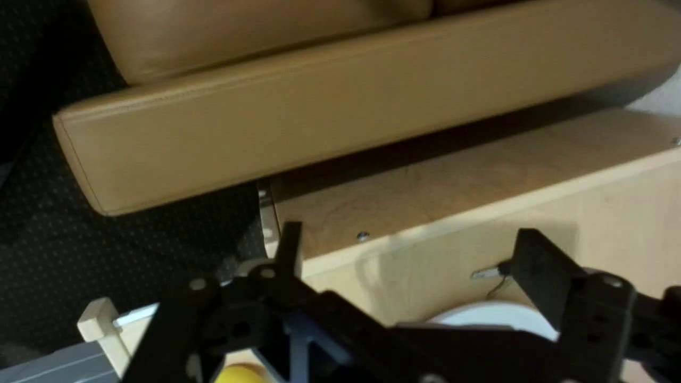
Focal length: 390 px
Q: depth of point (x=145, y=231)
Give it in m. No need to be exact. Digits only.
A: 1.10
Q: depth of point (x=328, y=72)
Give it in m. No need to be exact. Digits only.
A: 0.37
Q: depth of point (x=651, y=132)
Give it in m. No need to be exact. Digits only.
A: 0.48
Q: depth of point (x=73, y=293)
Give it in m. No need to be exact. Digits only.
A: 1.10
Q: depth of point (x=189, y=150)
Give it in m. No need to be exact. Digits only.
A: 0.36
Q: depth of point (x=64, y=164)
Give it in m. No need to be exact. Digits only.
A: 0.98
